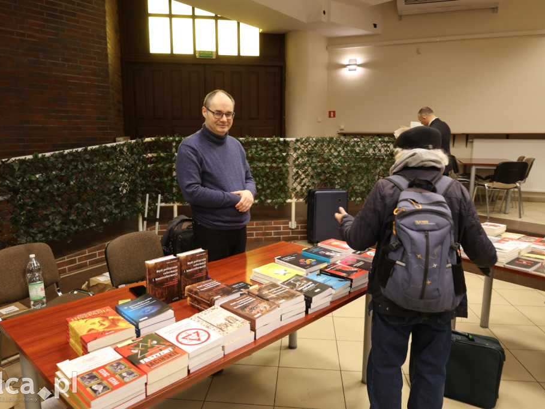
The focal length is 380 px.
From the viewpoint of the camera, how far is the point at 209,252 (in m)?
2.43

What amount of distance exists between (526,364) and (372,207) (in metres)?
1.95

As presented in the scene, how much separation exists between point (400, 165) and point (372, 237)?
32cm

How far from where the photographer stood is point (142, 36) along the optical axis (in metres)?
7.47

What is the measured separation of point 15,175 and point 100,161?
98cm

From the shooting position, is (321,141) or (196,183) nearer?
(196,183)

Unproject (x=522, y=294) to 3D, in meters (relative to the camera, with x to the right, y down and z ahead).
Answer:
(2.41, 0.87, 3.72)

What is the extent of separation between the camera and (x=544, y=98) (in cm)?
769

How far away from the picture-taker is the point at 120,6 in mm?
7272

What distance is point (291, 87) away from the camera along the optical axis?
833cm

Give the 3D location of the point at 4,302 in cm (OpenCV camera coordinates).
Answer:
(-165, 60, 226)

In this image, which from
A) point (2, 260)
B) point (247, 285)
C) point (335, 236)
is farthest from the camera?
point (335, 236)

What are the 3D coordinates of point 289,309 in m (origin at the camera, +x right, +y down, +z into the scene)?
(0.07, 0.44, 1.58)

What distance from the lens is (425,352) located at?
5.44 feet

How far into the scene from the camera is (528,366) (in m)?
2.57

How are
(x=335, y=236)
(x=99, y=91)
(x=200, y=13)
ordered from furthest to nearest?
(x=200, y=13)
(x=99, y=91)
(x=335, y=236)

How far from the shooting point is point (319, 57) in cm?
859

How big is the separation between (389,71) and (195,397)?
8.35 m

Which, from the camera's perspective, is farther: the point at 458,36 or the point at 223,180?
the point at 458,36

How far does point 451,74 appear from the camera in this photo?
8255 millimetres

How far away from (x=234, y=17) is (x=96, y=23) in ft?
8.08

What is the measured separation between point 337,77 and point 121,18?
4857 millimetres

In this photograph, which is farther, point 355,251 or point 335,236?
point 335,236
